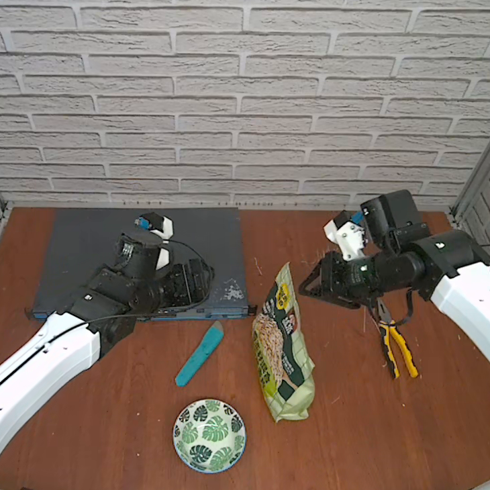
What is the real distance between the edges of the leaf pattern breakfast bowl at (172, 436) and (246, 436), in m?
0.128
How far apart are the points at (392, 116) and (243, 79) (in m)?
0.343
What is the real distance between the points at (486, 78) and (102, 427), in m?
1.025
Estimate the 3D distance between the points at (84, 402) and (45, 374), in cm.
44.3
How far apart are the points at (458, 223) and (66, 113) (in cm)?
101.2
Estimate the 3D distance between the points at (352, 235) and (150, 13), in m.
0.550
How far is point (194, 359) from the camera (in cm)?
95.7
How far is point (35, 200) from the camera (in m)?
1.258
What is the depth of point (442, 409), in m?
0.913
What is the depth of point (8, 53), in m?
0.959
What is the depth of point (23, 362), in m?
0.506
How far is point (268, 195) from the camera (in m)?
1.247
